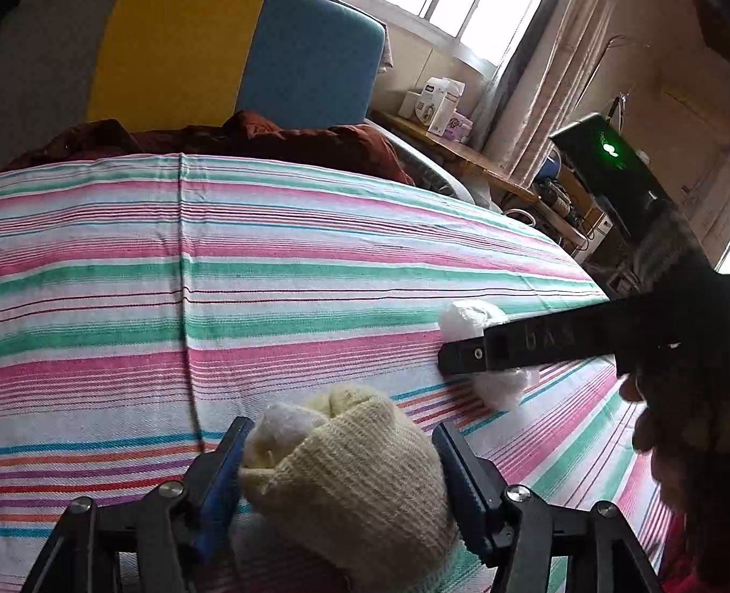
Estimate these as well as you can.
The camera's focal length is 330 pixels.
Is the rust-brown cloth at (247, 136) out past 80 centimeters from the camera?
nope
